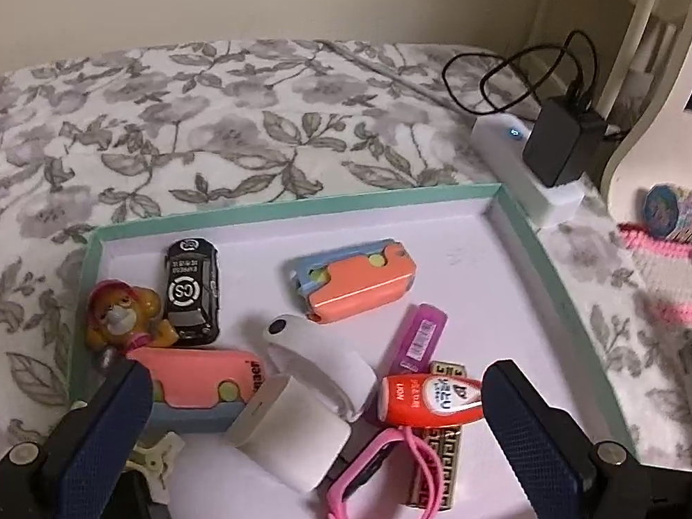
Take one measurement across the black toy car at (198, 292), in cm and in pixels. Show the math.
Physical size ≈ 3.1 cm
Edges: (164, 292), (219, 292)
Size in the image = 219 - 164 = 55 px
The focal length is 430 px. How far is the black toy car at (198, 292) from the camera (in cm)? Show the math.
Distance from the camera = focal length * physical size / size in the image = 430 * 3.1 / 55 = 24.2 cm
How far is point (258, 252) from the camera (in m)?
0.283
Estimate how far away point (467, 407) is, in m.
0.185
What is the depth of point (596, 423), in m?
0.201
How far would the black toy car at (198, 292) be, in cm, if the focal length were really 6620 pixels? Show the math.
Distance from the camera = focal length * physical size / size in the image = 6620 * 3.1 / 55 = 373.1 cm
